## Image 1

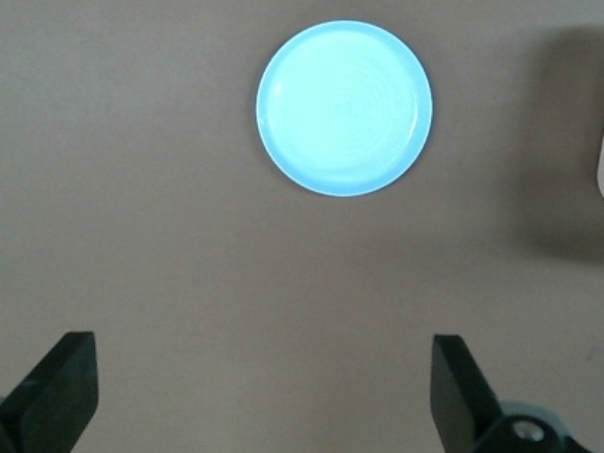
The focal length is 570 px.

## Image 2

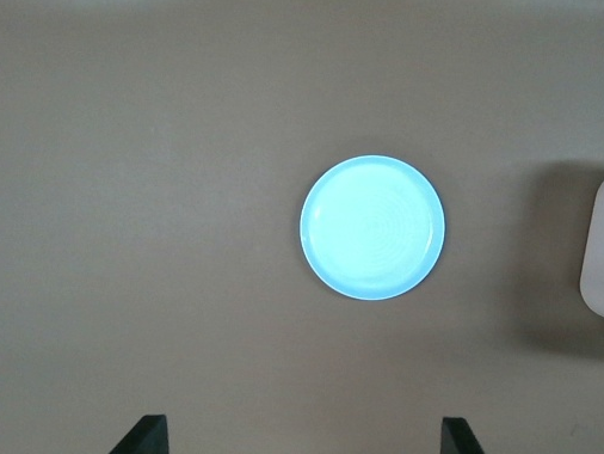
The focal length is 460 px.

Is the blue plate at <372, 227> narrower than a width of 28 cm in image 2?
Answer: Yes.
